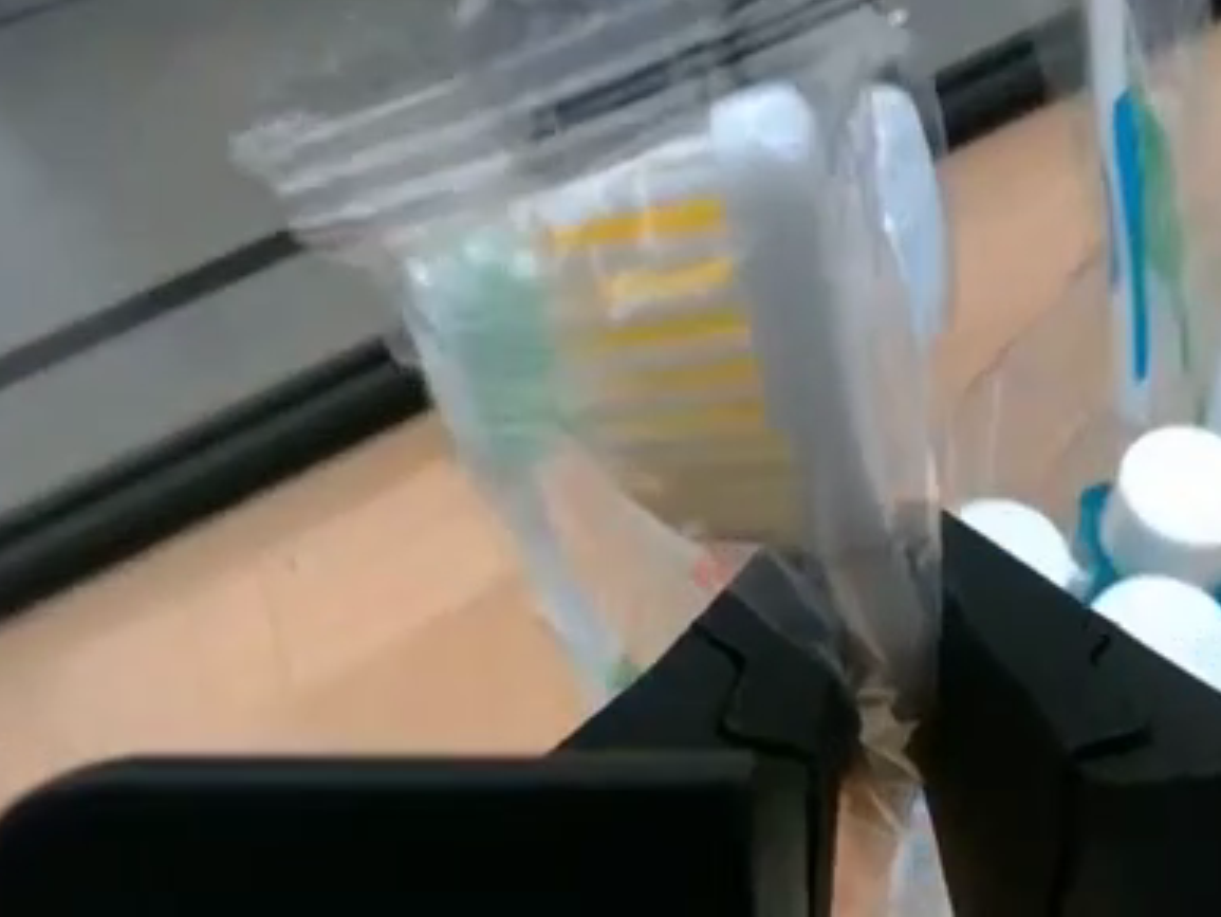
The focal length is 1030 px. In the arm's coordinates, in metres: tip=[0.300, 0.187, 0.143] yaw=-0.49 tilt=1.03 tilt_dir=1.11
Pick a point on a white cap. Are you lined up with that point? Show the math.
White cap: at (1162, 610)
Going straight down, the gripper lands at: (851, 867)
Error right in the picture ≈ 0.046 m
Error up in the picture ≈ 0.012 m
Picture right, in the arm's axes = (cos(yaw), sin(yaw)) = (cos(-0.49), sin(-0.49)) = (0.882, -0.471)
Picture up, in the arm's axes = (-sin(yaw), cos(yaw)) = (0.471, 0.882)
Move = error right * picture right + error up * picture up = 0.046 * (0.882, -0.471) + 0.012 * (0.471, 0.882) = (0.046, -0.011) m
Goal = tip + move = (0.300, 0.187) + (0.046, -0.011) = (0.346, 0.176) m
Distance to move = sqrt(0.046^2 + (-0.011)^2) = 0.047 m
Lined up (within 0.02 m)? 0.047 >= 0.02, so no
